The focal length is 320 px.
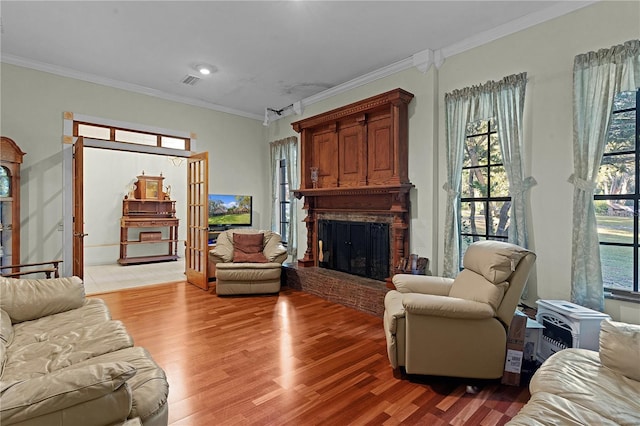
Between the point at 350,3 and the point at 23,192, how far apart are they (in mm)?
4721

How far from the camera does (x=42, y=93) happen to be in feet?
14.3

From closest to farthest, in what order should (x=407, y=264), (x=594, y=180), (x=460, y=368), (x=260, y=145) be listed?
1. (x=460, y=368)
2. (x=594, y=180)
3. (x=407, y=264)
4. (x=260, y=145)

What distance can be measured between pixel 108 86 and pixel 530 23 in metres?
5.58

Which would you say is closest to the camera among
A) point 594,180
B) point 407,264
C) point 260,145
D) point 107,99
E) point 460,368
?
point 460,368

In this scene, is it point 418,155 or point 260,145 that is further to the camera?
point 260,145

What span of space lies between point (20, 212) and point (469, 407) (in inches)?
216

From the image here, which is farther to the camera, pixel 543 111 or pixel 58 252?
pixel 58 252

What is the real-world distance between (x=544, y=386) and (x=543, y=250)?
6.22 feet

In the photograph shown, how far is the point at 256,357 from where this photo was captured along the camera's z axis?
108 inches

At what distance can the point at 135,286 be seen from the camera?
5.30 m

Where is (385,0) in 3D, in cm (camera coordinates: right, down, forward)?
(61, -196, 295)

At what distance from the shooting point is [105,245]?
7.62m

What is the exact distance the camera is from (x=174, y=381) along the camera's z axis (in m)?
2.36

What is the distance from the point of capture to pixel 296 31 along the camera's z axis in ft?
11.4

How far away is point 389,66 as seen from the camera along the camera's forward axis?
4.29 meters

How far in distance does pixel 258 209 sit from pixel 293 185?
3.90 feet

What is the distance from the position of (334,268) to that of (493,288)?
2845mm

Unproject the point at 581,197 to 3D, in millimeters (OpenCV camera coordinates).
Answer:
(2303, -136, 2811)

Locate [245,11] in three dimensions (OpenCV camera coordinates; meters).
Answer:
(-0.72, -1.96, 3.10)

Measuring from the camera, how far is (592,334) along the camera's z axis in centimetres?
239

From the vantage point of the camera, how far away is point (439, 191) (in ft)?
12.8
